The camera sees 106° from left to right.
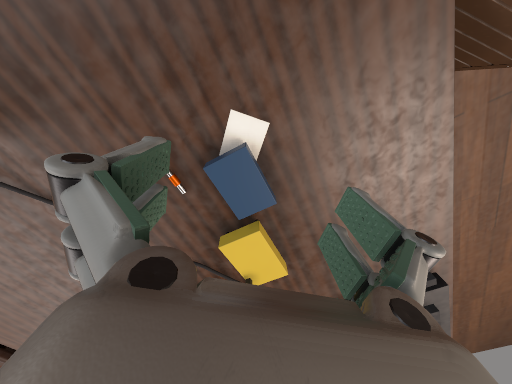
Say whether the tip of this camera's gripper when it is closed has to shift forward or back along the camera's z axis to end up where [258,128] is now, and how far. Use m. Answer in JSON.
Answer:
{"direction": "forward", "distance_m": 0.352}

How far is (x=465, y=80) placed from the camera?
44.93 inches

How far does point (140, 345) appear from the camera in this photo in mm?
25

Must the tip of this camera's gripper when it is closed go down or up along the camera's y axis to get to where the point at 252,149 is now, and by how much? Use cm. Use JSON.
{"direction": "up", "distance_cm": 11.7}

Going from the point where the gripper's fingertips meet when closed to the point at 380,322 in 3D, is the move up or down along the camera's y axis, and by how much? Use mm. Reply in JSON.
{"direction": "down", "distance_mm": 22}

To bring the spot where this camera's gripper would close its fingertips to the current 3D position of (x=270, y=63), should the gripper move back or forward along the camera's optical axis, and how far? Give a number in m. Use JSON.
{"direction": "forward", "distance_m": 0.289}

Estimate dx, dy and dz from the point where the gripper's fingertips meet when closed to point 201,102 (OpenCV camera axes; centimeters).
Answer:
(-12.7, -21.5, 32.2)

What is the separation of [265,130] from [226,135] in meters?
0.100

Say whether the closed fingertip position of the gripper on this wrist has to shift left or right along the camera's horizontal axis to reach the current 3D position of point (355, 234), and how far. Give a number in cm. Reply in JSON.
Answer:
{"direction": "right", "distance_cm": 5.8}

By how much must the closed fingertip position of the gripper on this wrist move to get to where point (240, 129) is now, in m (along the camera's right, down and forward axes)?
(-0.038, -0.162, 0.352)

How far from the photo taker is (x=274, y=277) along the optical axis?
25.67 inches

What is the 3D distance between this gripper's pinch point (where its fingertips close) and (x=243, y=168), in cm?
34.9

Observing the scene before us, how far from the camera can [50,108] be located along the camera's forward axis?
1.468 feet

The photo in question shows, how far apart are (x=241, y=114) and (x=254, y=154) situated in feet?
0.344

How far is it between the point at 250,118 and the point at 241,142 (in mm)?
63

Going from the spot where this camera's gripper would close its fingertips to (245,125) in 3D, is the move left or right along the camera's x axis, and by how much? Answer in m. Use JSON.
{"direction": "left", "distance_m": 0.025}

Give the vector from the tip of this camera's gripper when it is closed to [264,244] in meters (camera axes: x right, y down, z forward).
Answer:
(0.026, 0.153, 0.447)

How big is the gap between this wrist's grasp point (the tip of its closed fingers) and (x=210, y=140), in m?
0.408

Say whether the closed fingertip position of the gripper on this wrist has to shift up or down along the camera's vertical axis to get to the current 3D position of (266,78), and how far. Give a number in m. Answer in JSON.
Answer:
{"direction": "up", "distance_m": 0.260}

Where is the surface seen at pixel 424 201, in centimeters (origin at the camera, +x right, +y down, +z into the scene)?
(53.6, 3.0, 60.9)
